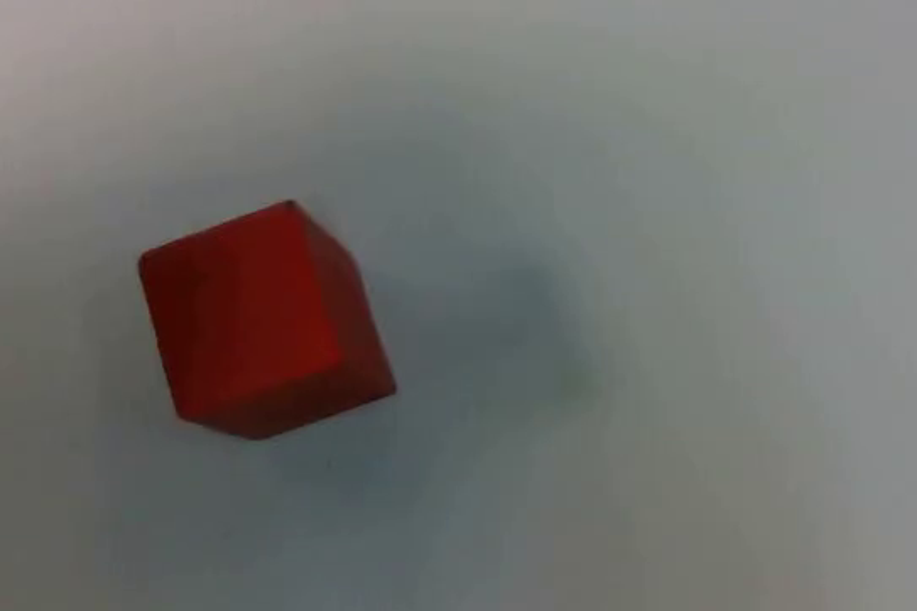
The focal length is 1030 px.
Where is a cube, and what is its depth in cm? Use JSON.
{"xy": [265, 319], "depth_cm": 28.3}
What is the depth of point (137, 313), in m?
0.351
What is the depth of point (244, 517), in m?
0.329
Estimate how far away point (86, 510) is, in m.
0.340
